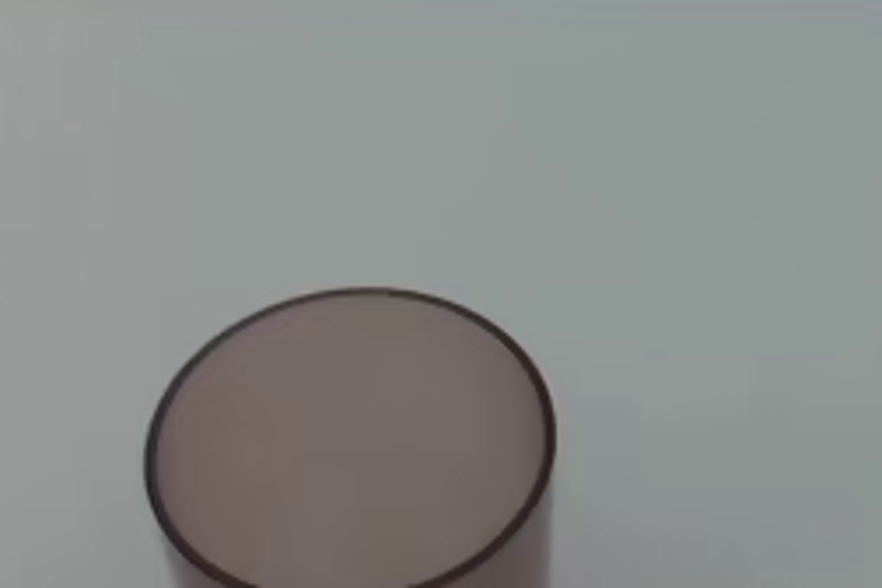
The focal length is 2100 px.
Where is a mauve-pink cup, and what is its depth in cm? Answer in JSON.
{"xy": [348, 463], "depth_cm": 39.8}
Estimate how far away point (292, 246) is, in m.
0.516
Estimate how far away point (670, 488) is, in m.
0.466
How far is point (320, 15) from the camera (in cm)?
57.5
